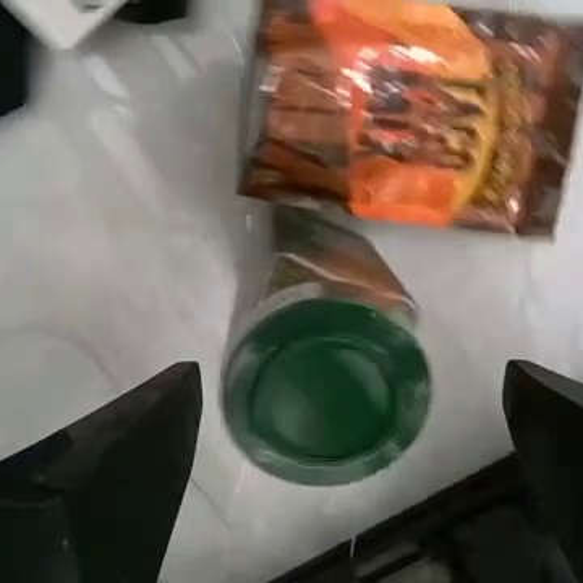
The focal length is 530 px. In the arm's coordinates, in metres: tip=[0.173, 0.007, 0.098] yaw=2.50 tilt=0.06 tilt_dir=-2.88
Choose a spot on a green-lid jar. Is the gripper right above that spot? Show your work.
Green-lid jar: pixel (327, 386)
Where the gripper would land: (357, 376)
Offset right in the image: about -0.006 m
Offset up in the image: about -0.002 m
Image right, in the arm's axes = (cos(yaw), sin(yaw)) = (cos(2.50), sin(2.50)) = (-0.801, 0.598)
Image up, in the arm's axes = (-sin(yaw), cos(yaw)) = (-0.598, -0.801)
Move = offset right * image right + offset up * image up = -0.006 * (-0.801, 0.598) + (-0.002) * (-0.598, -0.801) = (0.006, -0.002) m
Goal = tip + move = (0.173, 0.007) + (0.006, -0.002) = (0.179, 0.005) m
Length of the move = sqrt(0.006^2 + (-0.002)^2) = 0.006 m
Lined up (within 0.02 m)? 0.006 < 0.02, so yes
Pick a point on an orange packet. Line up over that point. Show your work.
Orange packet: pixel (418, 112)
Where the gripper would land: (357, 376)
Offset right in the image: about 0.032 m
Offset up in the image: about 0.055 m
Image right, in the arm's axes = (cos(yaw), sin(yaw)) = (cos(2.50), sin(2.50)) = (-0.801, 0.598)
Image up, in the arm's axes = (-sin(yaw), cos(yaw)) = (-0.598, -0.801)
Move = offset right * image right + offset up * image up = 0.032 * (-0.801, 0.598) + 0.055 * (-0.598, -0.801) = (-0.059, -0.025) m
Goal = tip + move = (0.173, 0.007) + (-0.059, -0.025) = (0.114, -0.018) m
Length of the move = sqrt((-0.059)^2 + (-0.025)^2) = 0.064 m
Lined up before moving (within 0.02 m)? 0.064 >= 0.02, so no
